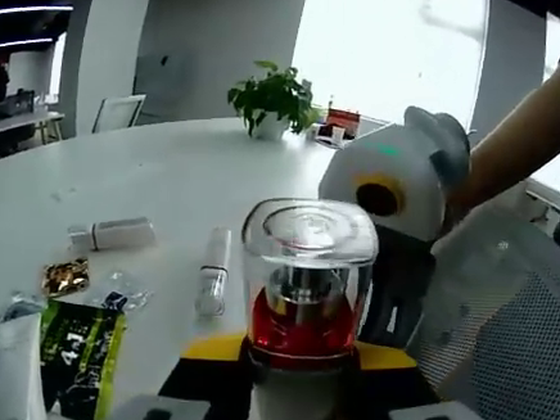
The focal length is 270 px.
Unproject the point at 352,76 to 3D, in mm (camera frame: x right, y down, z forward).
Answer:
(668, -1278, 2294)

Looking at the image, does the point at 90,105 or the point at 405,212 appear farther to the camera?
the point at 90,105

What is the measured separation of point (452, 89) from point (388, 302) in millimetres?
2597

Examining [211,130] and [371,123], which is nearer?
[211,130]

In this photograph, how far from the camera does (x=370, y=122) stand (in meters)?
2.350

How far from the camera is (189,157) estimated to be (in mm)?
728

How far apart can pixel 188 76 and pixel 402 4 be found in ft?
8.186

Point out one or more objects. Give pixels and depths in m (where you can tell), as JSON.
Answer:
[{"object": "crinkly clear wrapper", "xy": [121, 296]}, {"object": "mesh chair", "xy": [537, 351]}, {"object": "round white table", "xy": [36, 190]}, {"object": "slim white bottle", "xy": [215, 271], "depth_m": 0.264}, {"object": "soft white tube", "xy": [21, 396]}, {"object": "potted plant", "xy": [270, 102], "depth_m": 1.017}]

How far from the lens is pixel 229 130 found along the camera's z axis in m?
1.242

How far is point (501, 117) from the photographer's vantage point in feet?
5.635

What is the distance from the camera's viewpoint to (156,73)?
3.010m

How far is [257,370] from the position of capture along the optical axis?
0.288 ft

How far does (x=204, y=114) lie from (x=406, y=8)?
96.94 inches

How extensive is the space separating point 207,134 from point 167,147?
315 mm

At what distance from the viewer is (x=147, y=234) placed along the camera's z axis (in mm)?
326

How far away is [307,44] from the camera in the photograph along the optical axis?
234.7 centimetres

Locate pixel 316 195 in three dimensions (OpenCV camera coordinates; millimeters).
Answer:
(80, -31, 593)

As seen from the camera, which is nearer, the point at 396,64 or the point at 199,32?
the point at 396,64
